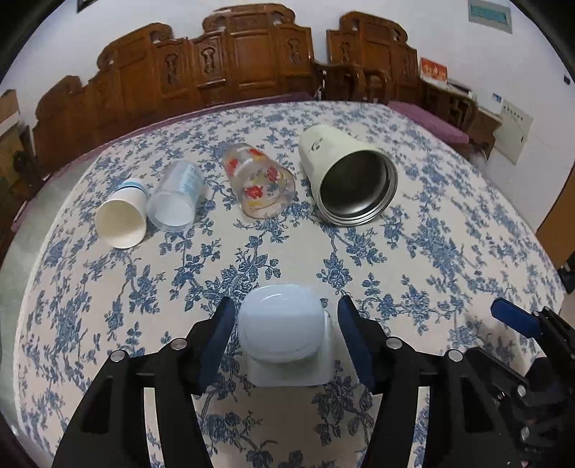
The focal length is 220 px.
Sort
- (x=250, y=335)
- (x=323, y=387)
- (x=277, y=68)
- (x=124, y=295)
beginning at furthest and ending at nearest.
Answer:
1. (x=277, y=68)
2. (x=124, y=295)
3. (x=323, y=387)
4. (x=250, y=335)

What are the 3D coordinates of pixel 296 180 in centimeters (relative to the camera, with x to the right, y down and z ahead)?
(1.3, -9.0, 29.8)

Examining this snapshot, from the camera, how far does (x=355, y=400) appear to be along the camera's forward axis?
129 mm

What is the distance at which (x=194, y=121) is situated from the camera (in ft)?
1.71

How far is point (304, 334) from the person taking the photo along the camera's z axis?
0.11 m

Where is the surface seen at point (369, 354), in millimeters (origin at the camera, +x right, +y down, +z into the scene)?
(31, 42, 73)

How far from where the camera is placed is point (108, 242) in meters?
0.21

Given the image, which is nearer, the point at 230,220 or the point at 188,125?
the point at 230,220

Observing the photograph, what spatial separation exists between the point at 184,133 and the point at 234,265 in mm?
439

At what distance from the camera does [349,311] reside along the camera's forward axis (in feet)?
0.34

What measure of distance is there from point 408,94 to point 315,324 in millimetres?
1705

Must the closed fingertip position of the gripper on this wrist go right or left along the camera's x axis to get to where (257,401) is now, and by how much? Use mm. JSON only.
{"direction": "left", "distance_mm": 22}

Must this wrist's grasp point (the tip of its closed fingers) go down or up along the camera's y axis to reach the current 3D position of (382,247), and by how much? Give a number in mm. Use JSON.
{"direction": "up", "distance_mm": 32}

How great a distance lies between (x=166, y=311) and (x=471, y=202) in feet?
1.50

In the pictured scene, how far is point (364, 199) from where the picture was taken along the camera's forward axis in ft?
0.81

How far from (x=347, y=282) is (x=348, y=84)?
0.85m

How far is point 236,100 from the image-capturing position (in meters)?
1.02

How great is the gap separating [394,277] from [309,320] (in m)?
0.12

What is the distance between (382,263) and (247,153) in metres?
0.19

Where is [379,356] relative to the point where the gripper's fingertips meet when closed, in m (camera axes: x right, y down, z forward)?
(0.035, 0.008, -0.060)

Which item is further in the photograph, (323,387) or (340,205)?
(340,205)

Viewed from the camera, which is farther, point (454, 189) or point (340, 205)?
point (454, 189)

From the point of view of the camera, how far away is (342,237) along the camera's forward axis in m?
0.23

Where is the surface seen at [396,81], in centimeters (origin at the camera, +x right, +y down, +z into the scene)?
(74.5, -111.2, 106.0)

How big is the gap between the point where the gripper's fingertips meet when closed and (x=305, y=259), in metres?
0.09

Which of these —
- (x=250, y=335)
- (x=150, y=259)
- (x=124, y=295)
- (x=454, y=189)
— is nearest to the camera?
(x=250, y=335)

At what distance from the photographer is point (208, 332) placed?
87mm
